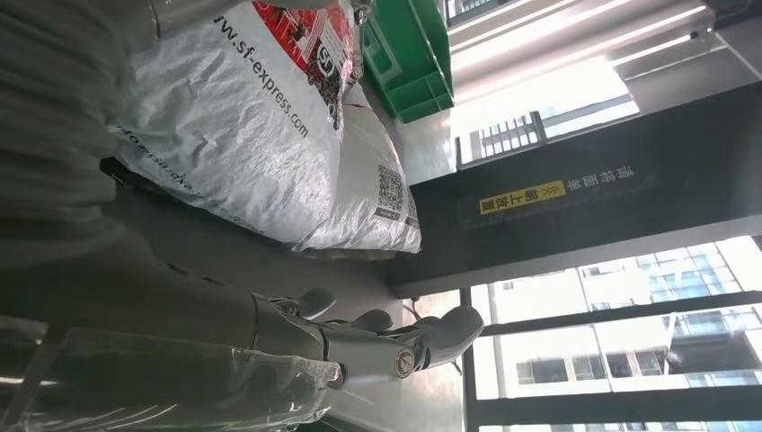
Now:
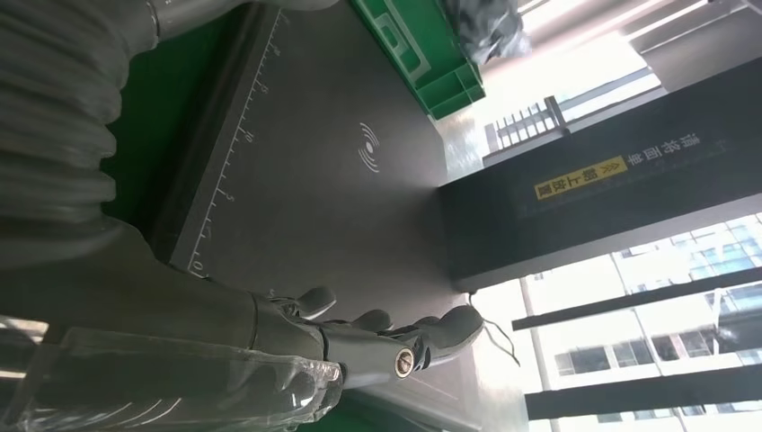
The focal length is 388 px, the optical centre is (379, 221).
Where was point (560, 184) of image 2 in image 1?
[503, 202]
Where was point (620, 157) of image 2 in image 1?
[561, 181]
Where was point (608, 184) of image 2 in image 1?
[547, 206]
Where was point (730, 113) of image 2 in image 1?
[663, 150]
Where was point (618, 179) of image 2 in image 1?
[556, 202]
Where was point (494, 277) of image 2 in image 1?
[435, 286]
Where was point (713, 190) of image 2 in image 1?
[638, 222]
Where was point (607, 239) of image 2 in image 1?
[539, 260]
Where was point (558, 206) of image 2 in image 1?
[498, 223]
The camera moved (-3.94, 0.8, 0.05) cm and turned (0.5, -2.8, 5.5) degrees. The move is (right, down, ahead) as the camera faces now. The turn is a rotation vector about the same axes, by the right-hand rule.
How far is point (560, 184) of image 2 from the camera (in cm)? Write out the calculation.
Match in image 1: (503, 202)
Lens distortion: small
With the camera's turn undone = (503, 202) rotated by (-0.5, 2.8, -5.5) degrees = (522, 192)
Shift in x = 522 − 560 = -38 px
Pixels from centre = 522 − 379 = 143 px
Depth = (focal length × move right − pixels from centre × move ahead) / shift = (388 × (-3.94) − 143 × 0.05) / (-38) = (-1528.72 − 7.15) / (-38) = -1535.87 / (-38) = 40.4 cm
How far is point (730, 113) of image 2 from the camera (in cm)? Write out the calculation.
Match in image 1: (663, 150)
Lens distortion: small
With the camera's turn undone = (663, 150) rotated by (-0.5, 2.8, -5.5) degrees = (684, 122)
Shift in x = 684 − 730 = -46 px
Pixels from centre = 684 − 379 = 305 px
Depth = (focal length × move right − pixels from centre × move ahead) / shift = (388 × (-3.94) − 305 × 0.05) / (-46) = (-1528.72 − 15.25) / (-46) = -1543.97 / (-46) = 33.6 cm
